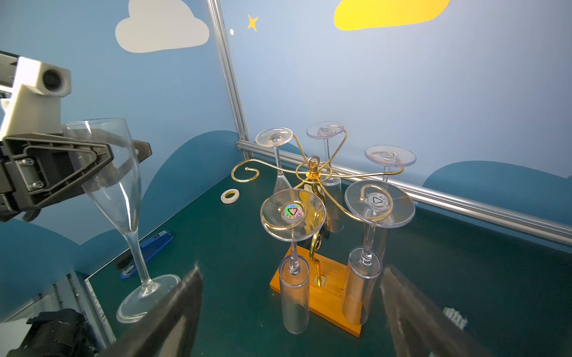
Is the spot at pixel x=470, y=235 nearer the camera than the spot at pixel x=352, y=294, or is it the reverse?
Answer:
Looks like the spot at pixel x=352, y=294.
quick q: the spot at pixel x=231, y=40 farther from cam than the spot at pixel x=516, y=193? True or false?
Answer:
True
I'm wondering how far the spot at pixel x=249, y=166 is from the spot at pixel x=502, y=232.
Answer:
Straight line: 89.6 cm.
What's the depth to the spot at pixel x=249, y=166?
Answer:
I'd say 97.6 cm.
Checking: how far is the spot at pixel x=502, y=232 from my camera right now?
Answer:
Roughly 53.9 cm.
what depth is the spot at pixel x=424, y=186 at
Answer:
62.4 cm.
